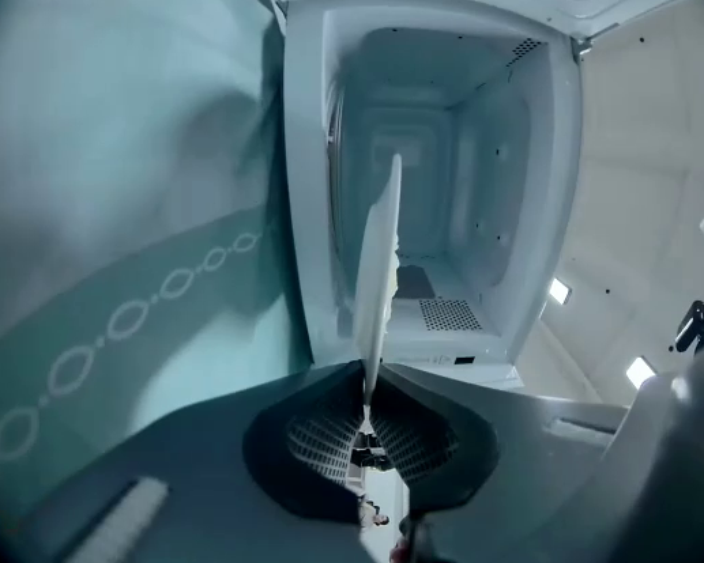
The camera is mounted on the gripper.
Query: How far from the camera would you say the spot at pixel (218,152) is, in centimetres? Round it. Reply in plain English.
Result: The spot at pixel (218,152) is at a depth of 9 cm.
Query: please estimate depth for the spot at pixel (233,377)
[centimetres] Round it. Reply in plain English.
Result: Seen from the camera, the spot at pixel (233,377) lies at a depth of 13 cm.
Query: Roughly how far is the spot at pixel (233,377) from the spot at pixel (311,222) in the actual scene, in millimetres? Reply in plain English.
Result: A straight line from the spot at pixel (233,377) to the spot at pixel (311,222) would be 132 mm long.
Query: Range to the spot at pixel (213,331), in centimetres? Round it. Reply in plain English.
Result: The distance from the camera to the spot at pixel (213,331) is 11 cm.
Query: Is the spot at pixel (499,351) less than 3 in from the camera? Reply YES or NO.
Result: NO
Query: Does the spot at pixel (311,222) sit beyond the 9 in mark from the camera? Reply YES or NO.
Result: NO
